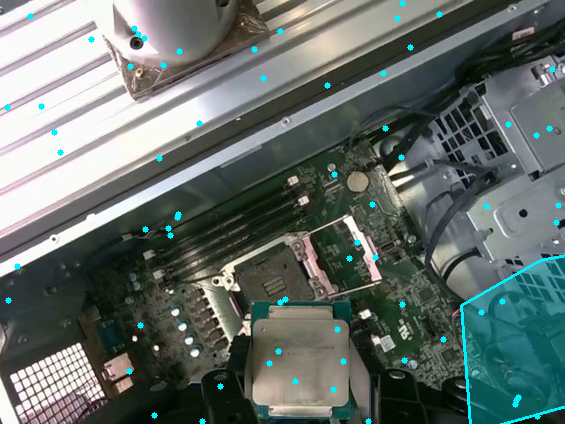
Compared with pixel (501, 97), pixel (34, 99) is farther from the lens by 0.117 meters.
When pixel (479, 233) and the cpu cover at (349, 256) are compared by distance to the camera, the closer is pixel (479, 233).
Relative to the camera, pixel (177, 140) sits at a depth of 0.362 meters.
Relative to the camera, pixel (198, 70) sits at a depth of 0.366 meters.
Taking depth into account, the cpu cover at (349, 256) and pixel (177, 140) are 0.208 meters apart.
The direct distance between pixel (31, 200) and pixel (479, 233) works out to 0.417 meters.
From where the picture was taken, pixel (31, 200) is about 0.360 meters away.
